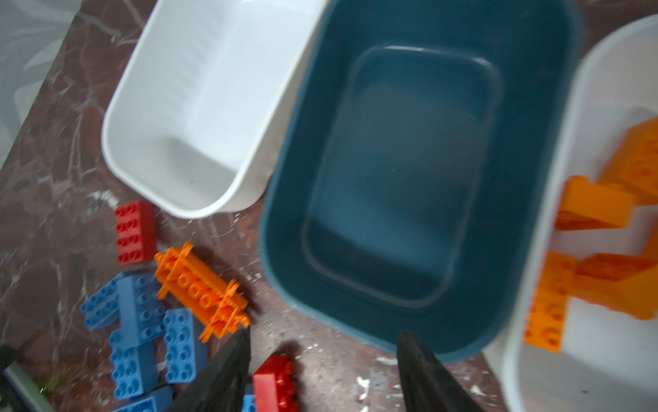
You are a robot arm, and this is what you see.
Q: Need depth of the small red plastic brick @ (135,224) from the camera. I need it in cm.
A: Looks like 25.7 centimetres.
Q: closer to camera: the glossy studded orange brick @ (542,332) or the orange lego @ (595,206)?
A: Going with the orange lego.
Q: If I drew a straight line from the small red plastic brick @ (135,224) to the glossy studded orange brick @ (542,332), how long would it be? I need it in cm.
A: Approximately 37.5 centimetres.
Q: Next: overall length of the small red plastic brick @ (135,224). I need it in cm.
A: Probably 6.3 centimetres.
